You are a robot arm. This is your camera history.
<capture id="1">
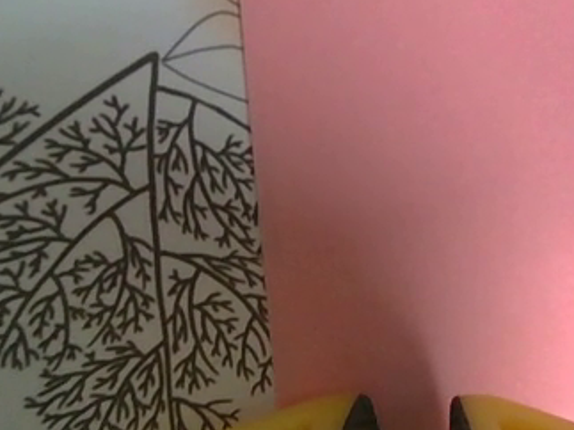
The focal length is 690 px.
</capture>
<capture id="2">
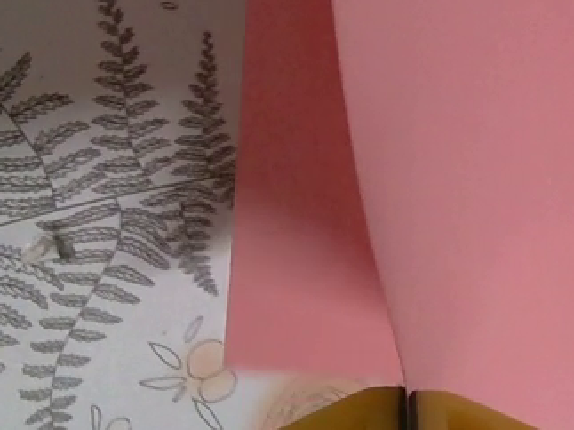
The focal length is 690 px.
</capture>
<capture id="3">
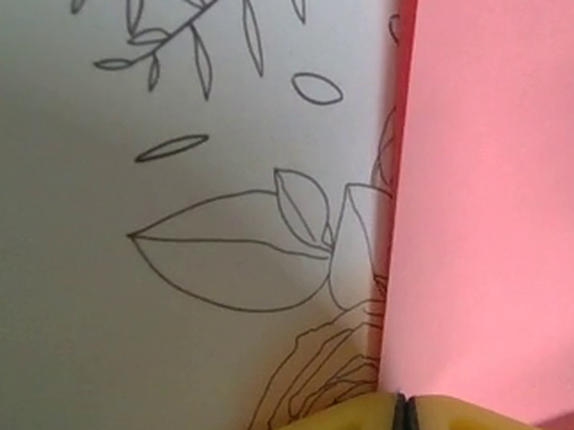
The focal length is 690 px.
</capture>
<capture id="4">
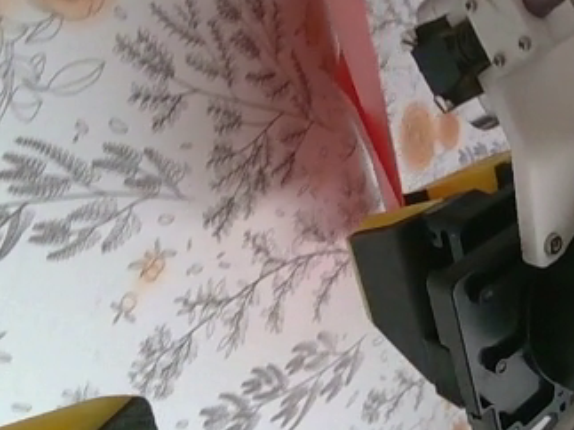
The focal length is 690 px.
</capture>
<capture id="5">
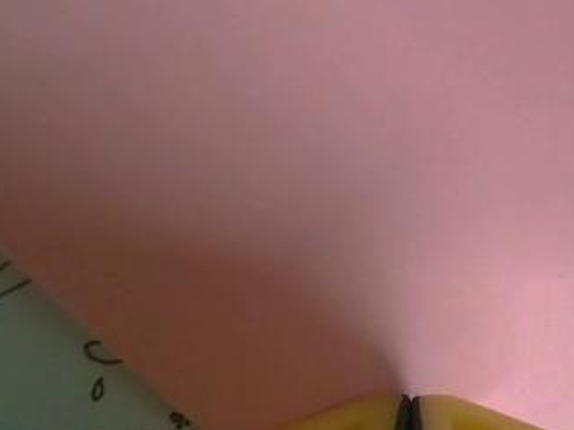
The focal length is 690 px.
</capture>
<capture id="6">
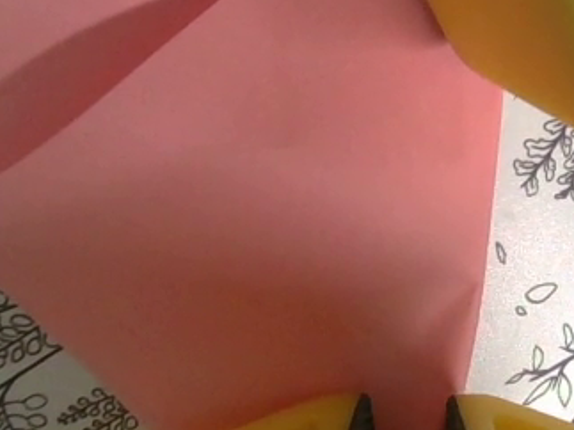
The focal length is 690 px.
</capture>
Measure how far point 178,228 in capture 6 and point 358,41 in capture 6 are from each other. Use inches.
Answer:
1.2 in
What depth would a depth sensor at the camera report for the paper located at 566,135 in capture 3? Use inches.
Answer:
4.3 in
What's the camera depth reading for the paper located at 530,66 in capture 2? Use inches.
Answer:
4.0 in
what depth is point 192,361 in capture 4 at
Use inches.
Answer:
10.4 in
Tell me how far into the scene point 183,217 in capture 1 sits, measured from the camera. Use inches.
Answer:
3.3 in
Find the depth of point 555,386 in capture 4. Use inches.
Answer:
7.8 in
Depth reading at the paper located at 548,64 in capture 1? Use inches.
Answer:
3.4 in
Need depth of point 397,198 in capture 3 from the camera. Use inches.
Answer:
3.6 in
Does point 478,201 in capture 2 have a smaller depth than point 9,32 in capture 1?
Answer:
No
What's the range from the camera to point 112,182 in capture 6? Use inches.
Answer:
3.2 in
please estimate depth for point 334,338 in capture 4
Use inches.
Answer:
13.1 in
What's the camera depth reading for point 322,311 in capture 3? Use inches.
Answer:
3.5 in
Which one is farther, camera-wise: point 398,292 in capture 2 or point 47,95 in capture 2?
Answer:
Point 47,95 in capture 2
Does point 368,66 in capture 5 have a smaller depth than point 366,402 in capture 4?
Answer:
Yes
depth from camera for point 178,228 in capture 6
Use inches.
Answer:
3.3 in
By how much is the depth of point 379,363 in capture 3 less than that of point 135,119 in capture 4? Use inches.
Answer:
5.6 in
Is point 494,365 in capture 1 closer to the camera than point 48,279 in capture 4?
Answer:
Yes
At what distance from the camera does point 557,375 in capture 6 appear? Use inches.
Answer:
4.0 in
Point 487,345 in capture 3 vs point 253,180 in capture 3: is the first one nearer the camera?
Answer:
No
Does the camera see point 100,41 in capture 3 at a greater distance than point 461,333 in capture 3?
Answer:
No
